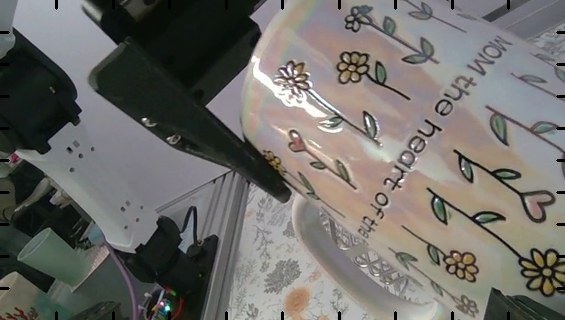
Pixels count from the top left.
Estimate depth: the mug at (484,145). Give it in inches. Roughly 3.7 inches from the viewpoint.
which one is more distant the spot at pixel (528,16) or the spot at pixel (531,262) The spot at pixel (528,16).
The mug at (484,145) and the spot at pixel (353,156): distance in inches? My estimate is 1.4 inches.
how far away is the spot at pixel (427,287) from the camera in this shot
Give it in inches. About 4.6 inches from the camera.
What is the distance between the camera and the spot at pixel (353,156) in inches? The spot at pixel (353,156) sits about 4.4 inches away.
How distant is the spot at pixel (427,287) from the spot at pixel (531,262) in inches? Around 1.4 inches, point to point.
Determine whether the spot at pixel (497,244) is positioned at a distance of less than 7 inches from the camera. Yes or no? yes
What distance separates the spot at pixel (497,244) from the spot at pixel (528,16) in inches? That's roughly 28.5 inches.
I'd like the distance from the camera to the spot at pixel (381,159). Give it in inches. 4.2 inches from the camera.
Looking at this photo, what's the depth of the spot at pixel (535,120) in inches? 3.6 inches from the camera.
